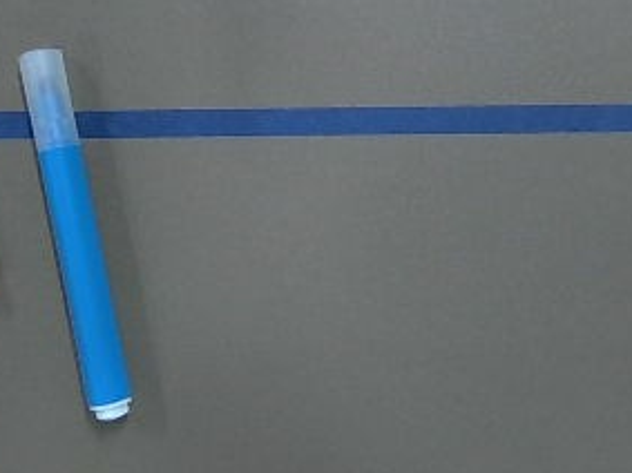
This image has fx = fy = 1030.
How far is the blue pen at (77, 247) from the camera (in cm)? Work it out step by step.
Physical size ≈ 13.3 cm
Opposite edges: (37, 50), (113, 419)
Size in pixels = √((113 - 37)² + (419 - 50)²) = 377 px
Depth = focal length × physical size / size in pixels = 1030 × 13.3 / 377 = 36.3 cm
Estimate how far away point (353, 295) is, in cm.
37.2
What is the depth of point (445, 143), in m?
0.372
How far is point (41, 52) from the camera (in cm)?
36.5
